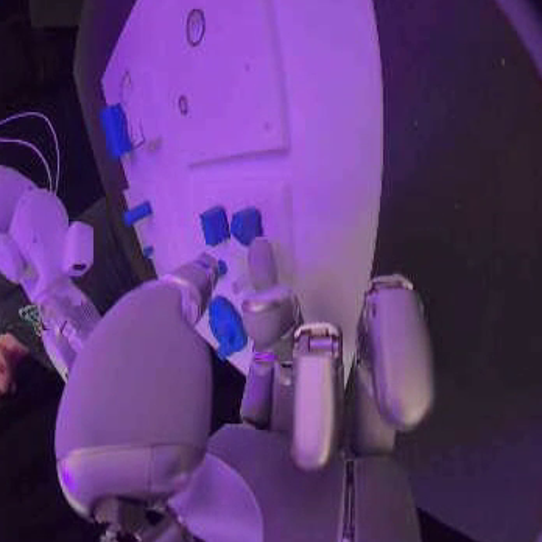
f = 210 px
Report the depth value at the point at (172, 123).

0.159 meters

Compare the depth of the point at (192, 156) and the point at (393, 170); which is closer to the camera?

the point at (393, 170)

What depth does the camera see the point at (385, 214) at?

0.101 meters

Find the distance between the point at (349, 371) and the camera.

0.149 meters

